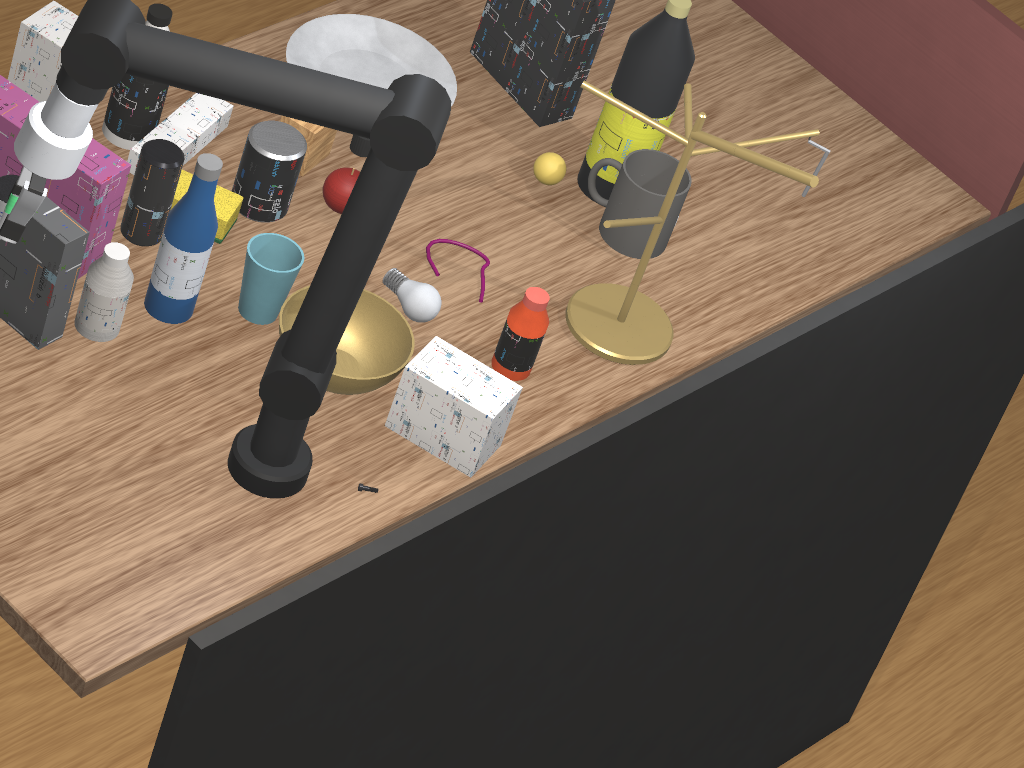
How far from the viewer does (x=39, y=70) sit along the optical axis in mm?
4444

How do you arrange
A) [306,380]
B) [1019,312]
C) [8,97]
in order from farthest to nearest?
1. [1019,312]
2. [8,97]
3. [306,380]

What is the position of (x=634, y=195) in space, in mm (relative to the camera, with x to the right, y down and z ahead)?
(155, -238, 4660)

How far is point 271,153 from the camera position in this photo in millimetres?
4496

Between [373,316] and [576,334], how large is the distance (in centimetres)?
27.9

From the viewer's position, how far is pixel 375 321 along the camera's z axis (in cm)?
443.7

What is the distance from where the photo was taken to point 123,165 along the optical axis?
4334 mm

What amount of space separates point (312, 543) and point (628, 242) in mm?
733

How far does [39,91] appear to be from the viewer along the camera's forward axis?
14.636 feet

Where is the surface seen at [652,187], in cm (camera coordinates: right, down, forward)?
(18.1, -25.3, 475.1)

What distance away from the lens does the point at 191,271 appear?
4.337m

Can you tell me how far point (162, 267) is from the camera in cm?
434.3

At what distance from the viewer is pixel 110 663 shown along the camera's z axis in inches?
156.38

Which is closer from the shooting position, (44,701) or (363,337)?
(363,337)

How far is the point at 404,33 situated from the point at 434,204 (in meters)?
0.319

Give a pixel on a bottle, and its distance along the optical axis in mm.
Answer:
[105,295], 4284 mm

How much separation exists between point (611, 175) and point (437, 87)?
871 mm

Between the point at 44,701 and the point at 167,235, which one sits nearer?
the point at 167,235
